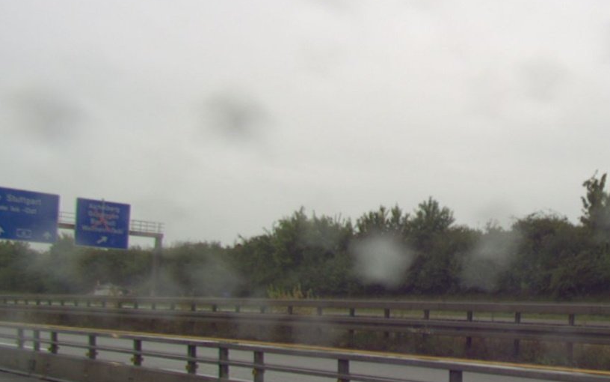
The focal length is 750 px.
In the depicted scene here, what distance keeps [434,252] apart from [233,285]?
22.8 metres

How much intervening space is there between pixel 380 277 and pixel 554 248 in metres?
14.3

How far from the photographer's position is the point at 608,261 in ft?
130

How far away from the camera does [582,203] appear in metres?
42.6

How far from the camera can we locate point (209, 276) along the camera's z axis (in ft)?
234

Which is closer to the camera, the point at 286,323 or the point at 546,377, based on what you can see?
the point at 546,377

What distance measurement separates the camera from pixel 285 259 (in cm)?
6439

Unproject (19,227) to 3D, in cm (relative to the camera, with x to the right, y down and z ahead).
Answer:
(-2365, 330, 6960)

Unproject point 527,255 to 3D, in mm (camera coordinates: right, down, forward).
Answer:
(13910, 3795, 45224)

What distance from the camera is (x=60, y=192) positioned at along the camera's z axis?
71.9 metres

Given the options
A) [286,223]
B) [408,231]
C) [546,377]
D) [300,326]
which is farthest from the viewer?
[286,223]

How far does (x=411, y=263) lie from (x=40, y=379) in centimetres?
3971

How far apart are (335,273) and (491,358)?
43.3 m

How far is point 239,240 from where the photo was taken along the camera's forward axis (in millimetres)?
72328

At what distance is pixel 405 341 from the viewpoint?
1740 centimetres

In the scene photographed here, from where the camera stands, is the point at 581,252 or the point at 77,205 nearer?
the point at 581,252

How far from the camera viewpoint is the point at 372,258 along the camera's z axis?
5648 centimetres

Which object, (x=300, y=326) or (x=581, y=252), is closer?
(x=300, y=326)

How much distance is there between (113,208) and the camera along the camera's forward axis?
2954 inches

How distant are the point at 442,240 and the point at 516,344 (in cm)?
3617

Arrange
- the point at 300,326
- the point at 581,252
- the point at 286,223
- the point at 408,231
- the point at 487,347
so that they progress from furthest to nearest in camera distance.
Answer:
the point at 286,223 > the point at 408,231 > the point at 581,252 > the point at 300,326 > the point at 487,347

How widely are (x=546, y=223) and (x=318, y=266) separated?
20.7m

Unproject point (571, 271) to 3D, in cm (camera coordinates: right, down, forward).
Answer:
(1512, 430, 4056)
